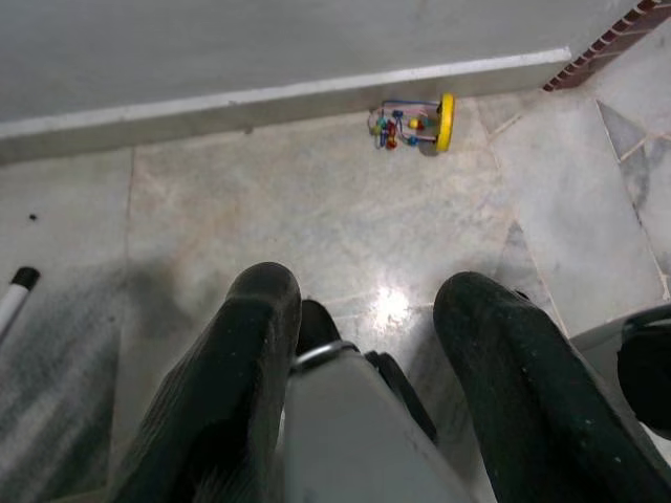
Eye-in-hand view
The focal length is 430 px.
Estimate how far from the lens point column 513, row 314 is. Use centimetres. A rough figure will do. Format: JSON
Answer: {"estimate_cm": 7}
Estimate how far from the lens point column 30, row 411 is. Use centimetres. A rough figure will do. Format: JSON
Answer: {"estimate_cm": 61}
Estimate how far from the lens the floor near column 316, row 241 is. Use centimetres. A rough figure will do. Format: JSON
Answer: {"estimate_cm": 65}
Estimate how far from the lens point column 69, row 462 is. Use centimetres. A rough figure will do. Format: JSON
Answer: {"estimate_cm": 60}
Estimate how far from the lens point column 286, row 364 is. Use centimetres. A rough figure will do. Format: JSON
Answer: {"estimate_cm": 9}
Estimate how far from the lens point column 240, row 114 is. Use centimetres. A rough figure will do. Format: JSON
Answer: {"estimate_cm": 62}
